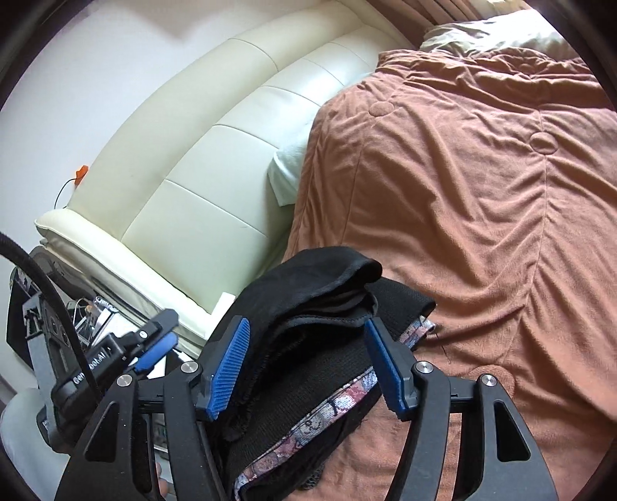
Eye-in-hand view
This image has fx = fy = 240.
Operator: How far away does point x=178, y=177 sit from the point where this was shot?
(a) 58.0cm (b) 99.5cm (c) 170.6cm
Robot: (a)
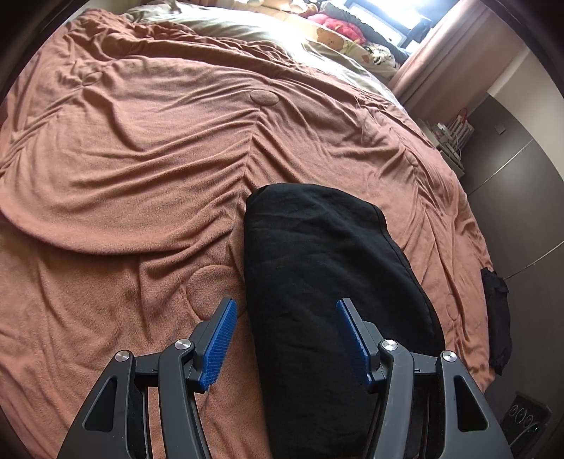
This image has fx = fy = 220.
Operator: How far away does point x=378, y=193 sit from the point where this was shot?
(a) 83.7cm (b) 22.2cm (c) 53.7cm (d) 34.5cm
Robot: (d)
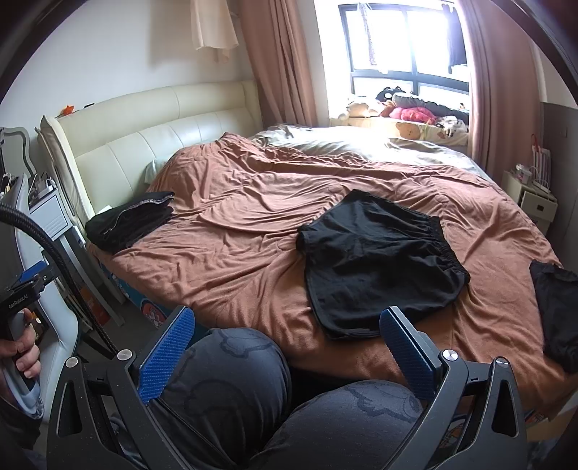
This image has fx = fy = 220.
Operator: How far away does point x=458, y=310 sit from the point where this was shot?
(a) 15.5cm (b) 27.0cm
Robot: (b)
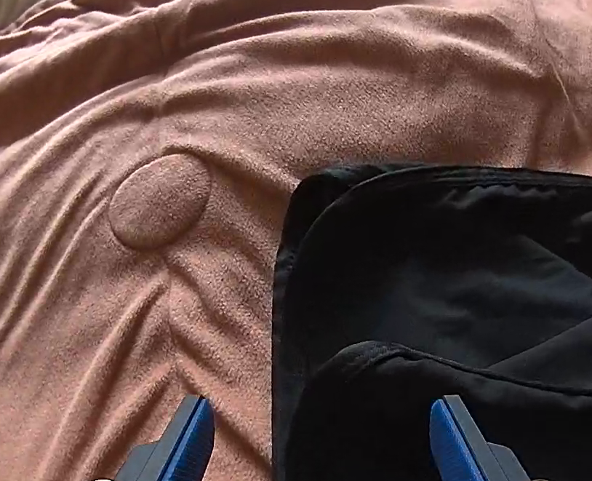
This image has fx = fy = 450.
Operator: How far away does point x=294, y=279 sit from the point where this was shot?
(a) 16.7cm (b) 10.1cm
Robot: (a)
